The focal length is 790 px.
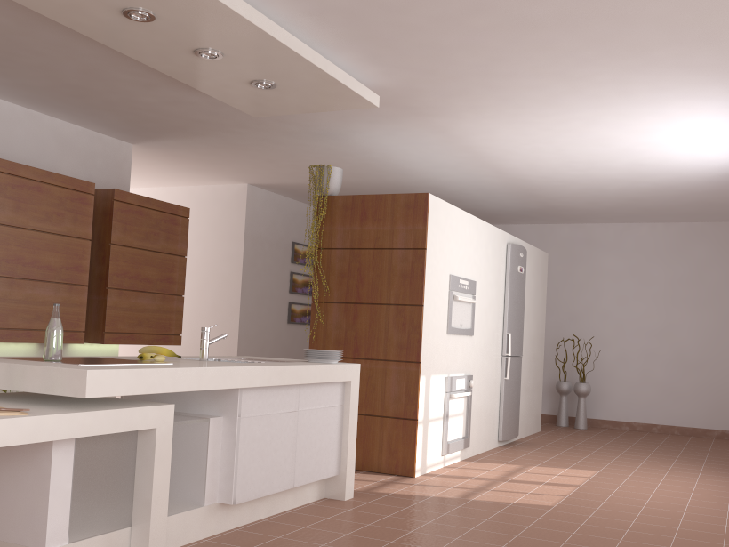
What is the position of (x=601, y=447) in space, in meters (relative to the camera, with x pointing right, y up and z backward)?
(2.30, -1.69, -7.52)

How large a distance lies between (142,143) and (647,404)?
6345 mm

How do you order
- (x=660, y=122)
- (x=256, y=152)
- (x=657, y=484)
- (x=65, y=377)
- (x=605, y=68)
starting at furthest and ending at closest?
(x=256, y=152) → (x=657, y=484) → (x=660, y=122) → (x=605, y=68) → (x=65, y=377)

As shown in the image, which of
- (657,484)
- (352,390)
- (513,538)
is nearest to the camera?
(513,538)

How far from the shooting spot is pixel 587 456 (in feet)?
22.5

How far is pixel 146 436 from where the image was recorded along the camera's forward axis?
10.5 ft

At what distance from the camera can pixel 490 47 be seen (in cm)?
412

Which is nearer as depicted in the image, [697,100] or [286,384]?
[286,384]

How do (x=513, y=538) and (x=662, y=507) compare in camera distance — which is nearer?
(x=513, y=538)

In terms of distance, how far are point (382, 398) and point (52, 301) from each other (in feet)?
7.97

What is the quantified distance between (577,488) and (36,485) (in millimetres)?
3651

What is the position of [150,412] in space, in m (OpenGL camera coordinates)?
(-0.85, -0.55, -3.16)

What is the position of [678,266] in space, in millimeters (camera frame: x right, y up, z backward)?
(3719, 85, -9207)

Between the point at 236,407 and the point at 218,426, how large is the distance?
124 mm

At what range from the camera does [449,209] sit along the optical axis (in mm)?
5969

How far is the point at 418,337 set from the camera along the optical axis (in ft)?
18.1

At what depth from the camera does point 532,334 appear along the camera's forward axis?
8279 millimetres

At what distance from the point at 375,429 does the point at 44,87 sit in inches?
127

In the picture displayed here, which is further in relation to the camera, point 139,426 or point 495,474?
point 495,474

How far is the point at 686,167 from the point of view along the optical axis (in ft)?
21.3

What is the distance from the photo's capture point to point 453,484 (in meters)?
5.25

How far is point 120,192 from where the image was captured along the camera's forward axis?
6.22m

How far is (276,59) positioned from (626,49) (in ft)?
5.87
